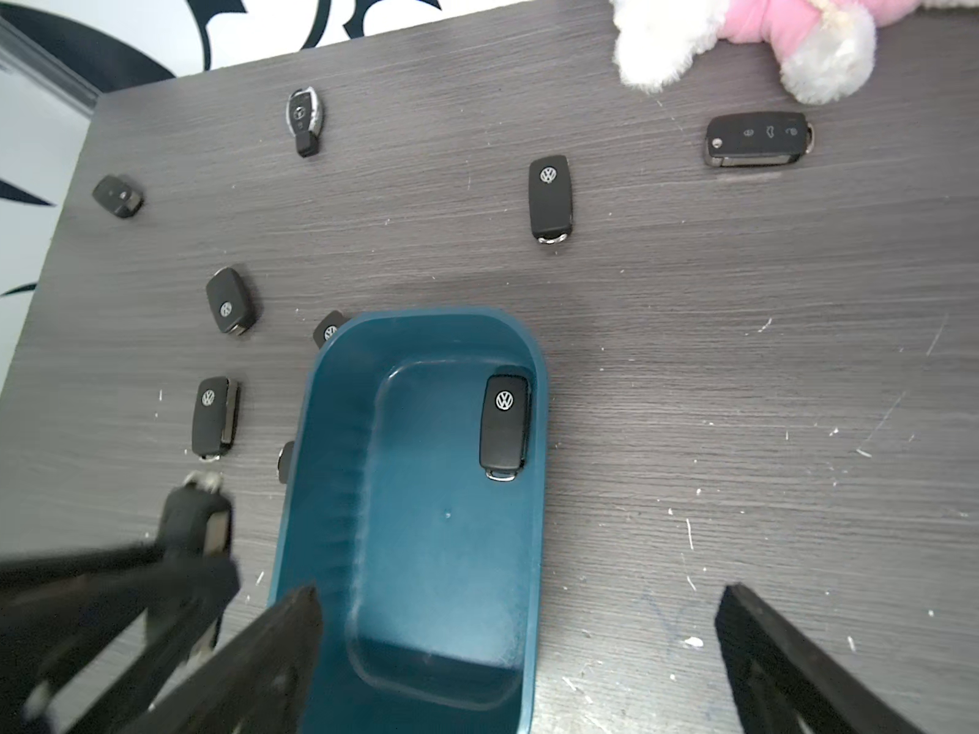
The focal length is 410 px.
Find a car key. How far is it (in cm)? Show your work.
Location: (751, 139)
Opposite edges: (758, 112), (759, 165)
Span in the image = √((759 - 758)² + (165 - 112)²) = 53 px
Real span ≈ 3.6 cm
Distance = focal length × real span / span in the image = 410 × 3.6 / 53 = 27.8 cm
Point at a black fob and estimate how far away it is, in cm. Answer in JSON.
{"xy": [228, 296], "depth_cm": 39.6}
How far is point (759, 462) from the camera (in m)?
0.258
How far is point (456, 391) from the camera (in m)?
0.319
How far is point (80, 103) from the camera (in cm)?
56.0
